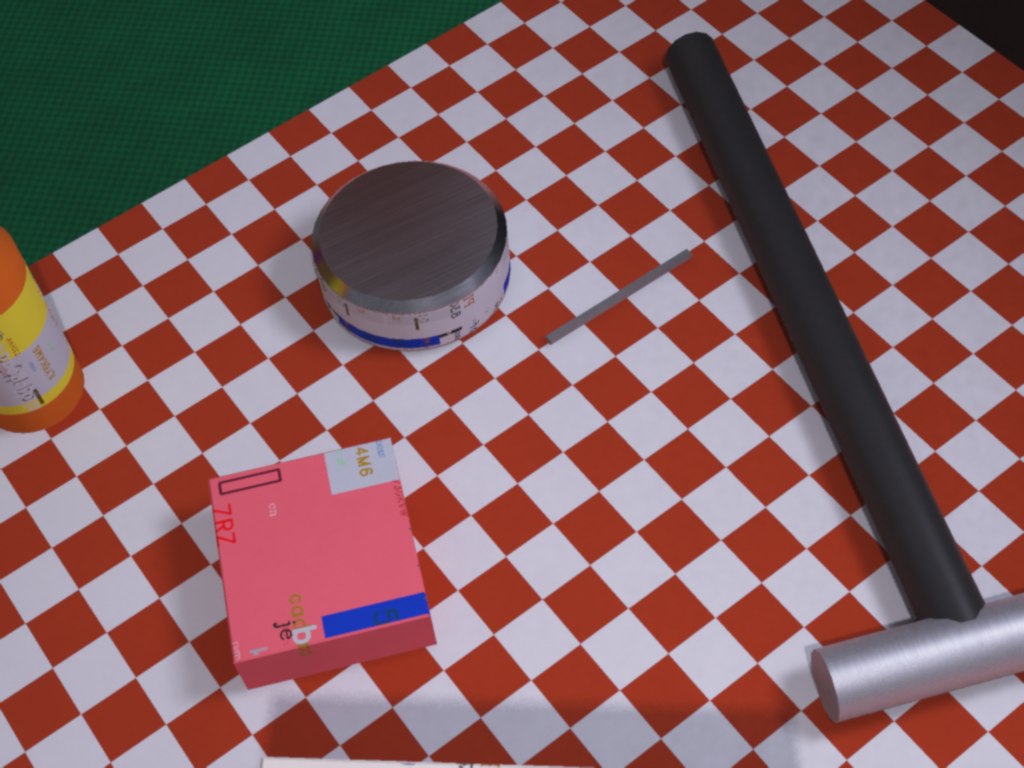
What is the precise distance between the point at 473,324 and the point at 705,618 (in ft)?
0.53

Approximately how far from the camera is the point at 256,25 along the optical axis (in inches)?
80.87

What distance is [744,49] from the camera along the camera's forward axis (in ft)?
2.37

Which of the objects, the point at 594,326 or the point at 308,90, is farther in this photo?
the point at 308,90

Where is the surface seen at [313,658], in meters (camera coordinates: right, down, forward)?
(-0.074, 0.102, 0.540)

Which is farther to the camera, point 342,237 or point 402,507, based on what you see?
point 342,237

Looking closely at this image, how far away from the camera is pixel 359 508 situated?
55.9 centimetres

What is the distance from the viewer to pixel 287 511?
0.56 m

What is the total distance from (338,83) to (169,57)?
0.25 metres

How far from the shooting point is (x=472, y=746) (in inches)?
20.98

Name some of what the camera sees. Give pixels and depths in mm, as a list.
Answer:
- hammer [861,429]: 570 mm
- can [412,255]: 616 mm

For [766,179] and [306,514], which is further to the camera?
[766,179]

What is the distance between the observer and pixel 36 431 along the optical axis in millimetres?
619

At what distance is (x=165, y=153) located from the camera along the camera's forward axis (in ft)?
6.32

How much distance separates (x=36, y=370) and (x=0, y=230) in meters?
0.06

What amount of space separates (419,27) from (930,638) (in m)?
1.65

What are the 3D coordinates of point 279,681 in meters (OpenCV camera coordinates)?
(-0.088, 0.112, 0.549)

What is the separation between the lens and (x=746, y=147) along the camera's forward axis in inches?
25.68
